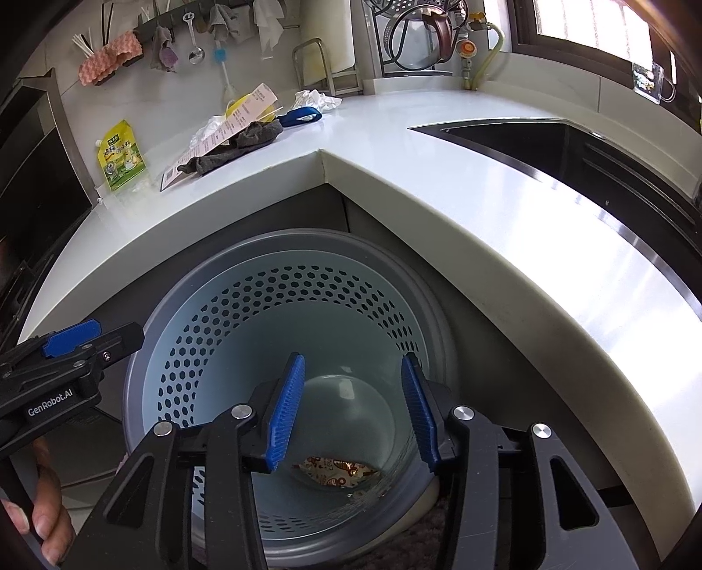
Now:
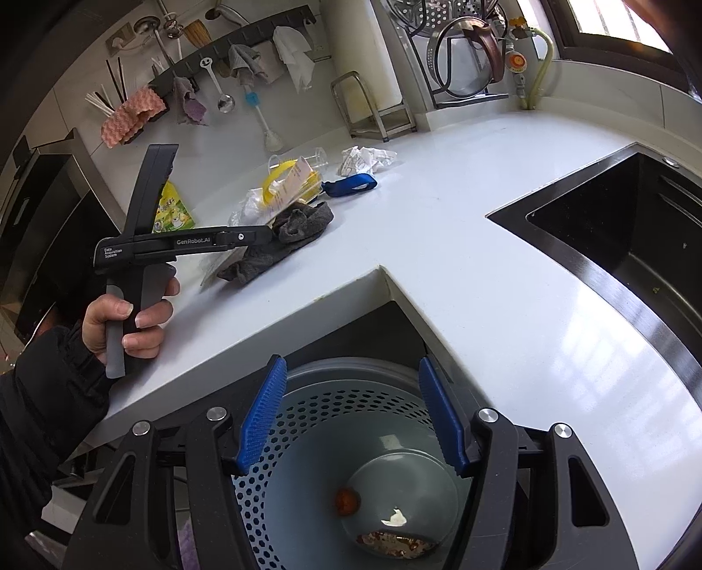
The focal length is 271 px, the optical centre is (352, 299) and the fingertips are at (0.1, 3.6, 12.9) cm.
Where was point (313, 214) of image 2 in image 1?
[268, 124]
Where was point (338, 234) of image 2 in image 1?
[286, 142]
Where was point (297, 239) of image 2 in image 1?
[252, 143]
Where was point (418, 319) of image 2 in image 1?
[356, 177]
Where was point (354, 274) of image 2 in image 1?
[298, 154]
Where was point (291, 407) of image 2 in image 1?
[238, 283]
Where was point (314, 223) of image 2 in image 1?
[268, 131]
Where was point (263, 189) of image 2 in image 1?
[225, 115]
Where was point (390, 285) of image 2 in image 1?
[326, 167]
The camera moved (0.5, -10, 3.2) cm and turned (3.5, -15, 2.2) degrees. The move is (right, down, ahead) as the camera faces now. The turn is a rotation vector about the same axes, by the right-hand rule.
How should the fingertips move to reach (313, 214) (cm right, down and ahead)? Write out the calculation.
In image 1: (268, 124)
Lens distortion: too large to triangulate
Depth by eye ≈ 24.6 cm
Right of the camera ≈ -3.7 cm
Down from the camera ≈ -8.0 cm
From the fingertips = (right, down, depth) - fingertips = (-3.7, -8.0, 24.6) - (0.1, 3.6, 12.9) = (-3.8, -11.6, 11.7) cm
Between the fingers? no
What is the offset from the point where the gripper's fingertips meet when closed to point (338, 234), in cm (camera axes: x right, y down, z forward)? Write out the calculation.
In image 1: (286, 142)
Lens distortion: too large to triangulate
Depth by eye ≈ 25.3 cm
Right of the camera = (x - centre x) · depth / focal length = (338 - 352) · 25.3 / 271 = -1.3 cm
Down from the camera = (y - centre y) · depth / focal length = (234 - 299) · 25.3 / 271 = -6.1 cm
From the fingertips = (right, down, depth) - fingertips = (-1.3, -6.1, 25.3) - (0.1, 3.6, 12.9) = (-1.4, -9.7, 12.4) cm
Between the fingers? no
